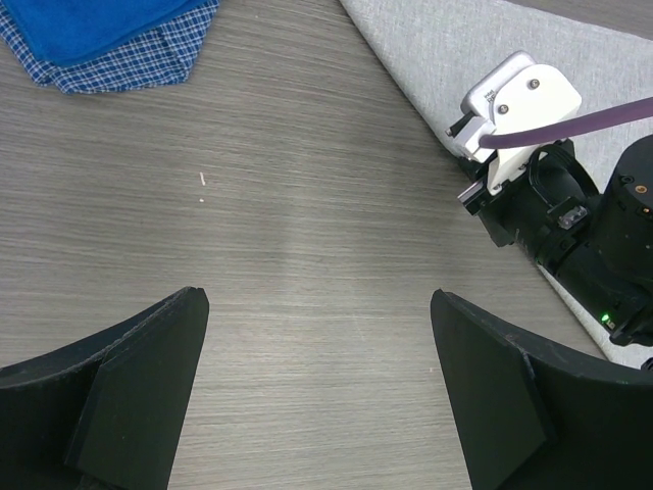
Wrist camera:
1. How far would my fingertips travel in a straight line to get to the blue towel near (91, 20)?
approx. 27.1 cm
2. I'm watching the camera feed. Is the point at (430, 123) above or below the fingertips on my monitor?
above
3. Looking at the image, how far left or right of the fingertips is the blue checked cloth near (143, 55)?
left: 13.6 cm
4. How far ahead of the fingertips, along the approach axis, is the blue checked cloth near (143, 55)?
approx. 22.7 cm
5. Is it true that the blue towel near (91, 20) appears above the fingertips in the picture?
yes
